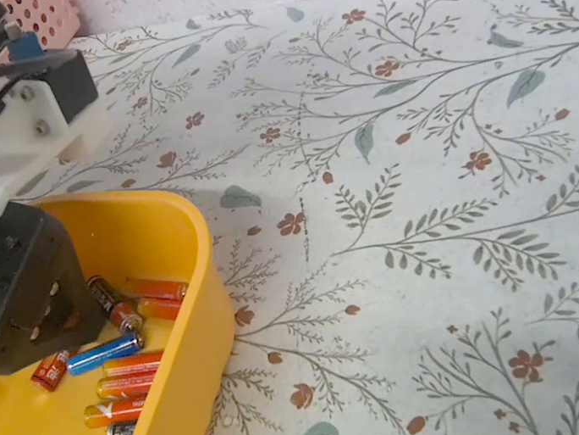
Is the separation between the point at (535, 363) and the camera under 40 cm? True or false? True.
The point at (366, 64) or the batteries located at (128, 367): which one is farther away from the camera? That would be the point at (366, 64).
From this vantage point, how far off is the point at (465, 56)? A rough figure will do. Maybe 38 cm.
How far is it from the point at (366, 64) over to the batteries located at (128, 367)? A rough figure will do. About 25 cm, straight-line.
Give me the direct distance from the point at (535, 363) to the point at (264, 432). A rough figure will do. About 12 cm, straight-line.
